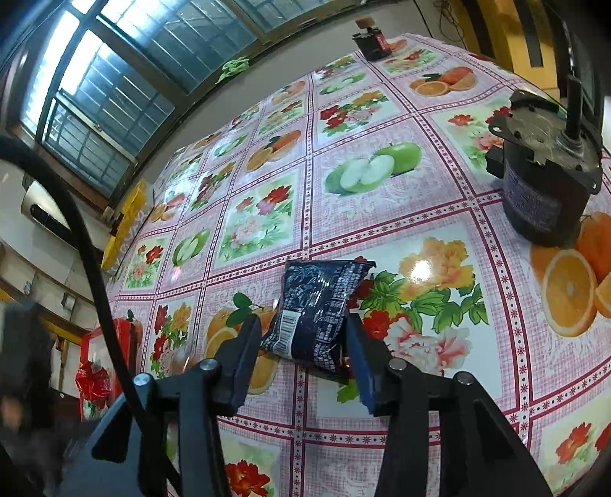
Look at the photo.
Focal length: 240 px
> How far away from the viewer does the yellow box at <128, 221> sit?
0.370 m.
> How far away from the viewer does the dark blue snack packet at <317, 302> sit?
0.126 m.
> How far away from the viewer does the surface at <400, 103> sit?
0.205 m.
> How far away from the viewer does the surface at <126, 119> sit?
1.129 m.
